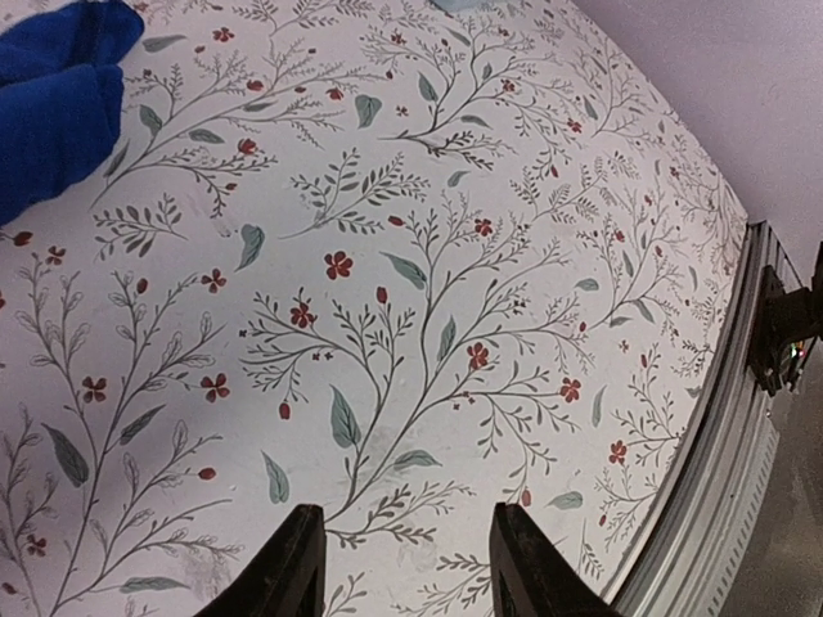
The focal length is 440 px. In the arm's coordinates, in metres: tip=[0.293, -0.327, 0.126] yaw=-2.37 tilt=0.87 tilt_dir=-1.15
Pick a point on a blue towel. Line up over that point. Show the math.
Blue towel: pixel (61, 80)
Spot straight below the gripper: (316, 488)
Offset right in the picture ≈ -0.156 m
Offset up in the picture ≈ 0.166 m
Picture right, in the arm's axes = (cos(yaw), sin(yaw)) = (cos(-2.37), sin(-2.37)) = (-0.717, -0.697)
Picture up, in the arm's axes = (-sin(yaw), cos(yaw)) = (0.697, -0.717)
Move = offset right × picture right + offset up × picture up = -0.156 × (-0.717, -0.697) + 0.166 × (0.697, -0.717) = (0.228, -0.010) m
Target = tip + move = (0.293, -0.327) + (0.228, -0.010) = (0.521, -0.337) m
Distance to move = √(0.228² + (-0.010)²) = 0.228 m
Lined up already (within 0.02 m)? 0.228 ≥ 0.02, so no
